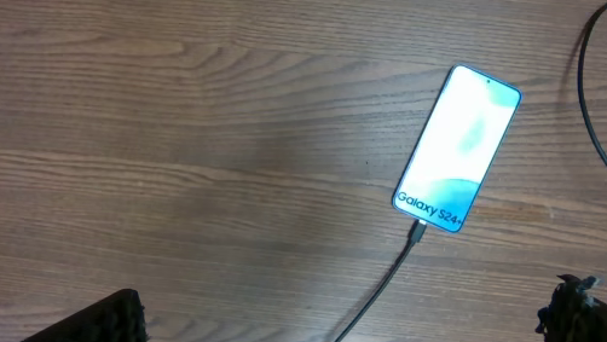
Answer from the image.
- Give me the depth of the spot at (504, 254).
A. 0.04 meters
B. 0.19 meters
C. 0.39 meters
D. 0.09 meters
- C. 0.39 meters
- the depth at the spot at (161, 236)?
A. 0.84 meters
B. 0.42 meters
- B. 0.42 meters
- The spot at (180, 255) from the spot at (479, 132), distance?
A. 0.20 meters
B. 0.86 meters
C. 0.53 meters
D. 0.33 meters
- D. 0.33 meters
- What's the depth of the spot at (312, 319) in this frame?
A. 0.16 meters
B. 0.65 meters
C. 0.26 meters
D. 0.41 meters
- D. 0.41 meters
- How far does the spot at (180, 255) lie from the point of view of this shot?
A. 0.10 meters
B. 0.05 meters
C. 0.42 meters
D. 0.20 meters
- C. 0.42 meters
